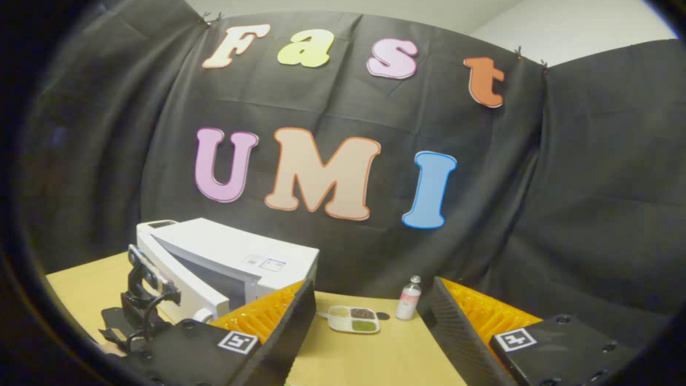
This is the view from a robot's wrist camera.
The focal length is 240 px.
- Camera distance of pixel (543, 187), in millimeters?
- It's 660 millimeters away.
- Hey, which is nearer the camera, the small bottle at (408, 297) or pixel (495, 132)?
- the small bottle at (408, 297)
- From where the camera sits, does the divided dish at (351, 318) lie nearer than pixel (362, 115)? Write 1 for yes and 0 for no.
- 1
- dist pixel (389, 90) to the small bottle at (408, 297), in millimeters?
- Straight line: 843 millimeters.
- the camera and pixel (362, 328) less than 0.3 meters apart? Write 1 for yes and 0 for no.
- 0
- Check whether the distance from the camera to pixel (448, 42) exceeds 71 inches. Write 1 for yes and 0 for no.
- 0
